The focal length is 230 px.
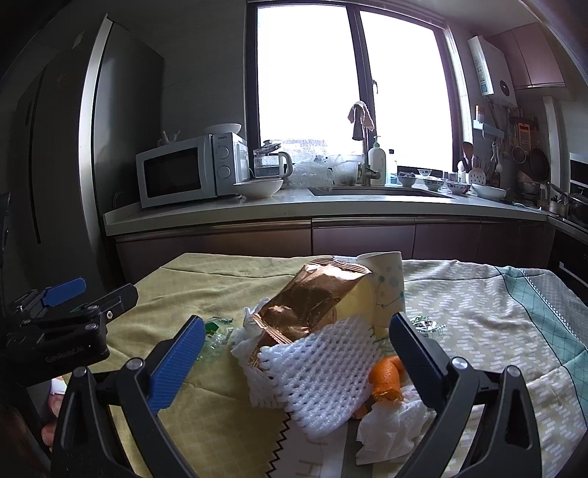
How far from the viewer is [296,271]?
0.39m

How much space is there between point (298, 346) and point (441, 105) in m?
1.76

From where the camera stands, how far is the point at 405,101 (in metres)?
1.08

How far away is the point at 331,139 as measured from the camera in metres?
1.17

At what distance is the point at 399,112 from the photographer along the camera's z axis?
3.670ft

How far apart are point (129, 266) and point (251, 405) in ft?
2.58

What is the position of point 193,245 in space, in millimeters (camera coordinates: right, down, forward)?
(-317, -30, 650)

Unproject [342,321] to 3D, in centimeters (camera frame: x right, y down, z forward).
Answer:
(4.0, 5.7, 18.4)

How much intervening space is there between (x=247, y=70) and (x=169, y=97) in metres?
0.47

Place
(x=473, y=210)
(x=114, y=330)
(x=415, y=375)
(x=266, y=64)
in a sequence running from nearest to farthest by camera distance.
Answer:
(x=415, y=375) < (x=114, y=330) < (x=473, y=210) < (x=266, y=64)

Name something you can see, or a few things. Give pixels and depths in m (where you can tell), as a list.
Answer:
- white-and-teal patterned cloth (496, 313)
- copper foil bag (312, 298): 0.193 m
- paper cup (386, 279): 0.218 m
- crumpled tissue (390, 430)

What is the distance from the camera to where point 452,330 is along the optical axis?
0.22 meters

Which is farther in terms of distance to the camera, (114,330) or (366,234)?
(366,234)

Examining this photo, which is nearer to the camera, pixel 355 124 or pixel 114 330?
pixel 114 330

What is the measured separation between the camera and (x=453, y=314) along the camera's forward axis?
25.1cm

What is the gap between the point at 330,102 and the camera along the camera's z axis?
1.09 metres

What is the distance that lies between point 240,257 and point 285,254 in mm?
211

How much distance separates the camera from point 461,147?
1143mm
